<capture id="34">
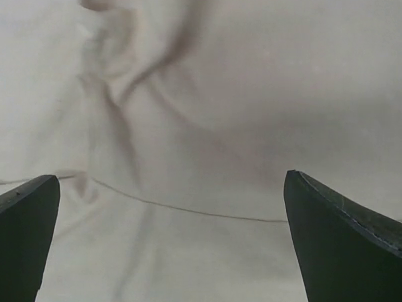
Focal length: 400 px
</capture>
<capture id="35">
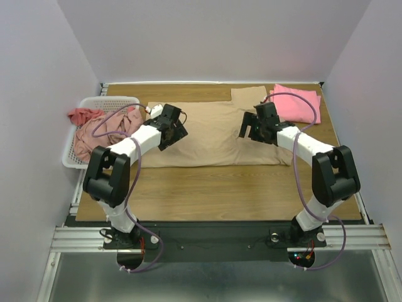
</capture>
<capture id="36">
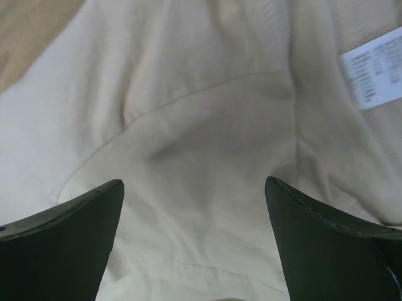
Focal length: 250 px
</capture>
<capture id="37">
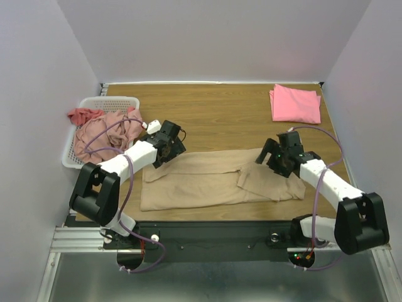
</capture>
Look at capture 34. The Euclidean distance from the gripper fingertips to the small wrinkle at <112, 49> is 10.2 cm.
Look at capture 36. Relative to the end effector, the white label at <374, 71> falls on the right.
